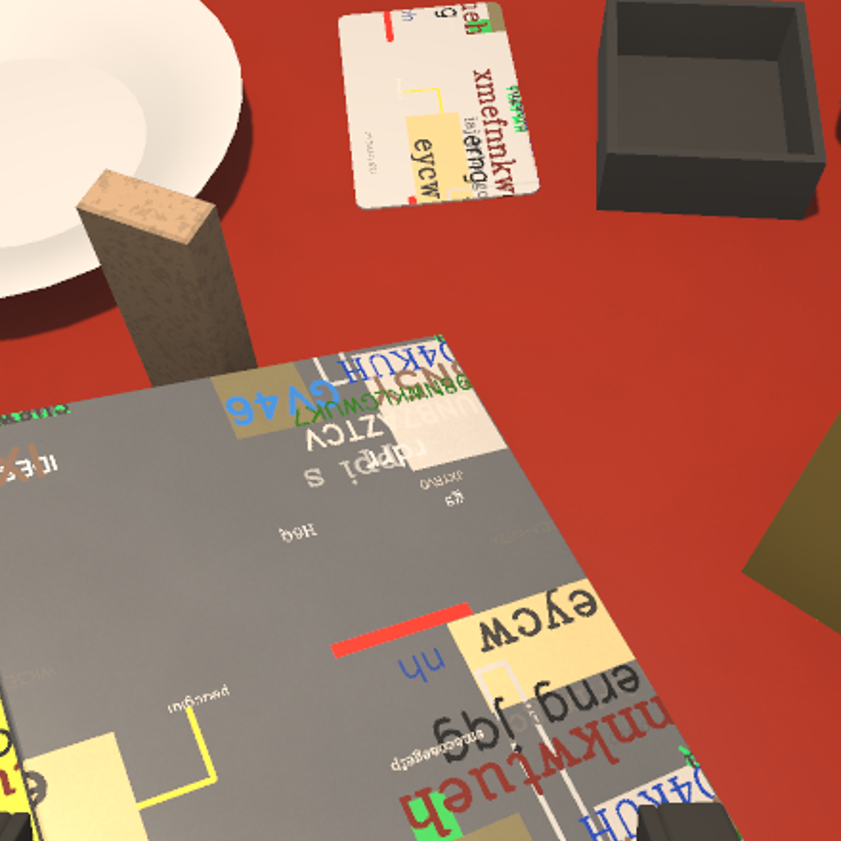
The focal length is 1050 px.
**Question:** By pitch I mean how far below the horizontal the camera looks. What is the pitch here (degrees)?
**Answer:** 58

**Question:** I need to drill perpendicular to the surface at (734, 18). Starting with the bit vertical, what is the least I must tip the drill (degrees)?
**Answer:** 90

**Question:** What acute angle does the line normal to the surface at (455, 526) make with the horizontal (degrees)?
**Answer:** 73

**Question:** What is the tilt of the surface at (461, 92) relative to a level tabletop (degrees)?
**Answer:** 0

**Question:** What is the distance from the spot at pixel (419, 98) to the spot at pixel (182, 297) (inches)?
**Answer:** 5

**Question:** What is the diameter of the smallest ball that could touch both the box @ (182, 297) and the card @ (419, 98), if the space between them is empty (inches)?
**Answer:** 3

